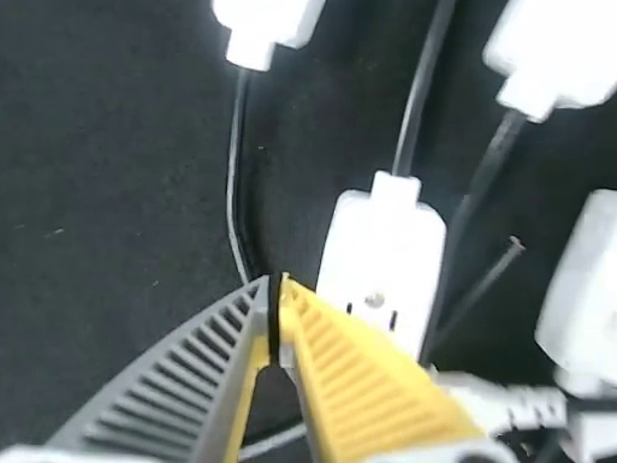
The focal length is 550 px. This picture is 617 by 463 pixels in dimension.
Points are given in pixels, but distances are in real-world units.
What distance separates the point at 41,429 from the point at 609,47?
0.186 metres

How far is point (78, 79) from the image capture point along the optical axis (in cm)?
14.0

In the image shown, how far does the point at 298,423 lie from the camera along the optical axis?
0.169 m

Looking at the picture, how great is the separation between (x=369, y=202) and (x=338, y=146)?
0.018 metres

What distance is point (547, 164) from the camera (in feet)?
0.482

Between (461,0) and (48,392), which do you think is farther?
(48,392)

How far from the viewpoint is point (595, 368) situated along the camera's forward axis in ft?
0.480

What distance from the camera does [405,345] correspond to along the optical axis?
14.7cm

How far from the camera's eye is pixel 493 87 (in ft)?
0.452

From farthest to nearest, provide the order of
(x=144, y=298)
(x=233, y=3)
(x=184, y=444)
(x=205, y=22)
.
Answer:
1. (x=144, y=298)
2. (x=205, y=22)
3. (x=233, y=3)
4. (x=184, y=444)

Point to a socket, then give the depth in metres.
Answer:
[378, 274], 0.140 metres

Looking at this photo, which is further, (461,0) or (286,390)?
(286,390)

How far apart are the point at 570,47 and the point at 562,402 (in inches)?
3.82

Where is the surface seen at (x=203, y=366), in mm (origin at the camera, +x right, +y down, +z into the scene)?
(-18, 23, 95)

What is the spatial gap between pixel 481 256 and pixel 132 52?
108 mm

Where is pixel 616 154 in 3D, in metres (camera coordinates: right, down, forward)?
(0.082, -0.021, 0.146)

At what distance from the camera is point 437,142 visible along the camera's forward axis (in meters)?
0.144

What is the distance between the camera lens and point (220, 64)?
0.138 m
